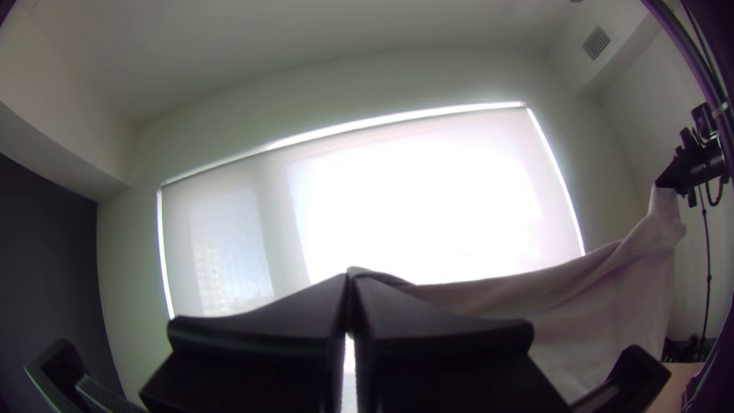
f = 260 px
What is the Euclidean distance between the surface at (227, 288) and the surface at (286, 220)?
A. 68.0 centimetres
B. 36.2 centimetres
B
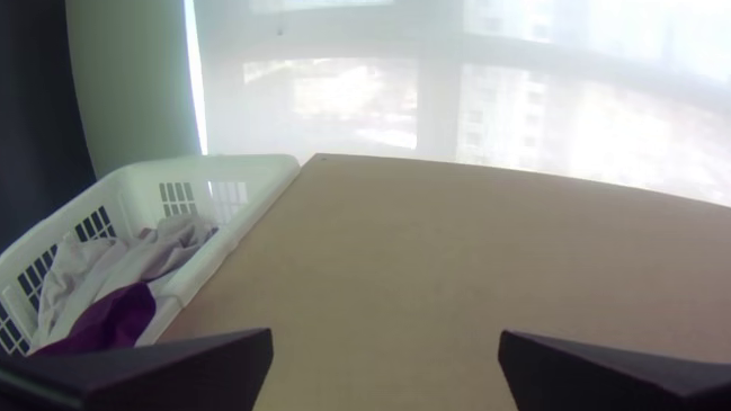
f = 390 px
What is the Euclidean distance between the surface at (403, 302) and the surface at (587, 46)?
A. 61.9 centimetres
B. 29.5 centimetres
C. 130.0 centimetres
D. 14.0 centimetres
A
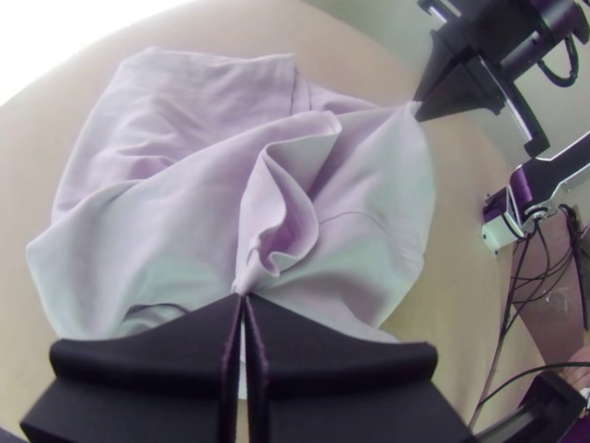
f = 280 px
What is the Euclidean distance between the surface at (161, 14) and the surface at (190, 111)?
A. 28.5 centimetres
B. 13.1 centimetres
A
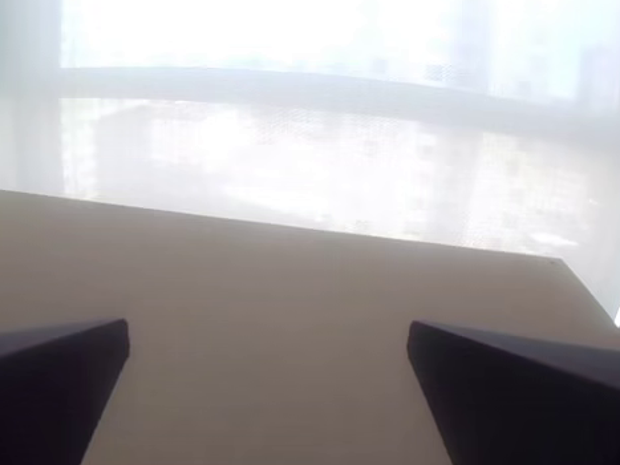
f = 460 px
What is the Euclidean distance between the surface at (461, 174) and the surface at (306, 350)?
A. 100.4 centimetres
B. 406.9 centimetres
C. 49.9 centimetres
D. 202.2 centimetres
C
